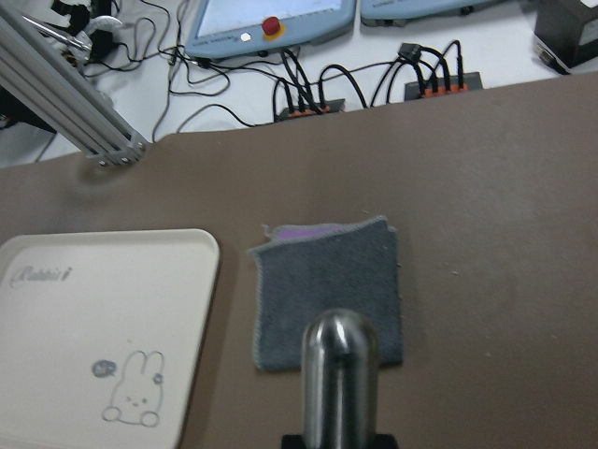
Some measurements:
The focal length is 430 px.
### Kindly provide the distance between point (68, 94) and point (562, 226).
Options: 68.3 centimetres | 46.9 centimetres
46.9 centimetres

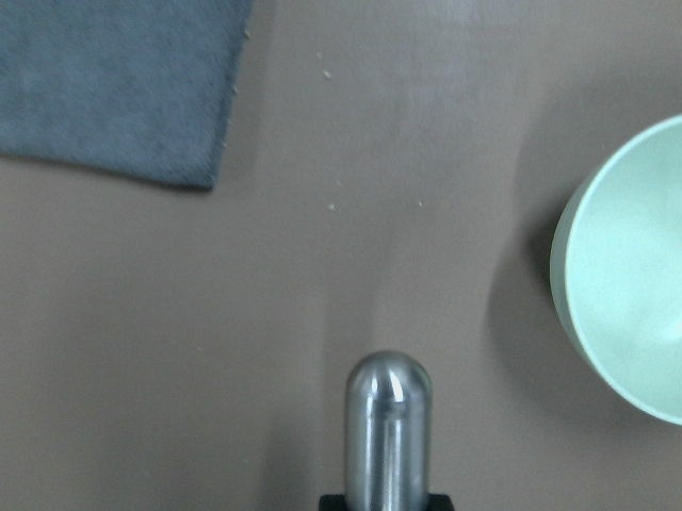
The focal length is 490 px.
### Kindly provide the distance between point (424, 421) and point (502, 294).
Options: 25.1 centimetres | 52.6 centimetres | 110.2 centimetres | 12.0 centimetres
12.0 centimetres

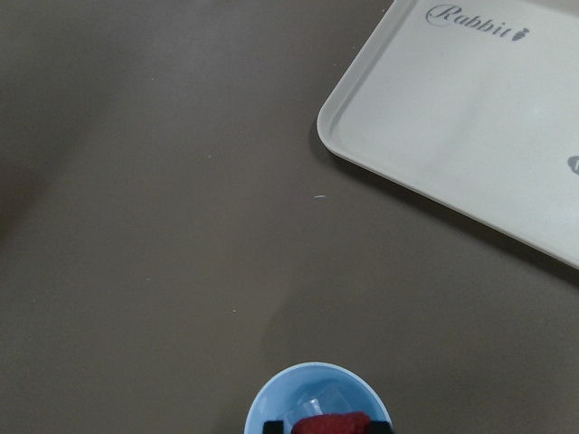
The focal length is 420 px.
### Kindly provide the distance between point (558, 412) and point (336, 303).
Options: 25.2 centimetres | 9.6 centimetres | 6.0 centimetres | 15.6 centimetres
15.6 centimetres

